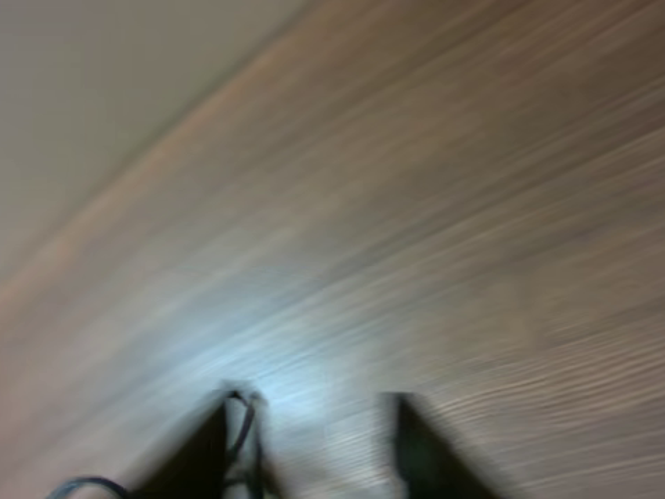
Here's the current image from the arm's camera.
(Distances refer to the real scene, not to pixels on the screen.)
The point at 640,251 and the point at 54,63 sit about 447mm from each other.
In the real scene, the point at 208,165 and the point at 643,315 are separated by 367mm, point to point.
The distance from the camera to the point at 640,251 comes out to 271mm.
The distance from the camera to the point at 643,315 comes out to 268mm.
As the crow flies, the point at 60,198 to the point at 617,218 is 540mm.
The point at 208,165 sits deeper in the scene than the point at 54,63, by 77mm.
